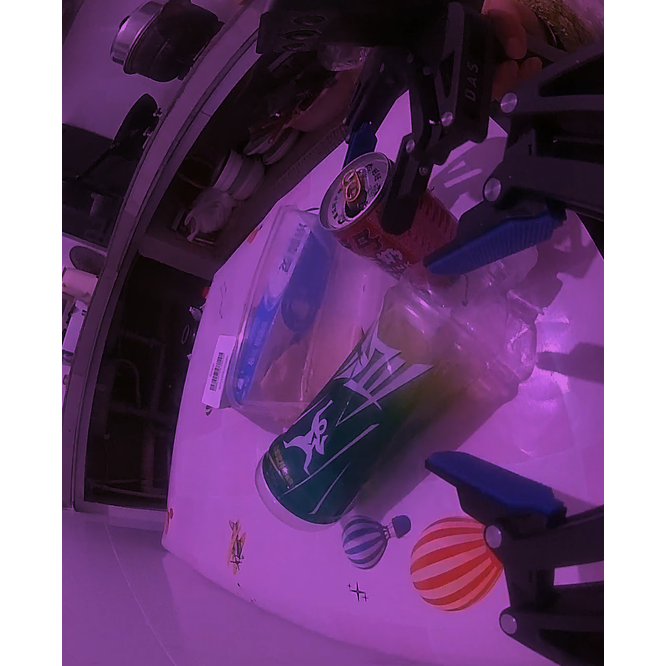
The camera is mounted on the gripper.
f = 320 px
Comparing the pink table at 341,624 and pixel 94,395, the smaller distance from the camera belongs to the pink table at 341,624.
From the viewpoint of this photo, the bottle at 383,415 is 14.8 centimetres away.
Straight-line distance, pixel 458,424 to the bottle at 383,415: 5.2 centimetres.
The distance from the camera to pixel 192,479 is 42.0 centimetres.
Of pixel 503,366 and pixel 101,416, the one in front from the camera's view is pixel 503,366.
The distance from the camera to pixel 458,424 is 16.8 centimetres.
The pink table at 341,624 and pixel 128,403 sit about 133.4 centimetres from each other.
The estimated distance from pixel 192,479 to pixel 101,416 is 80.5 centimetres.
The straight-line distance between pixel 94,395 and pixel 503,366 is 119.7 centimetres.
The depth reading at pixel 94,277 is 129.6 centimetres.
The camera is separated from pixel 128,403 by 116.2 centimetres.
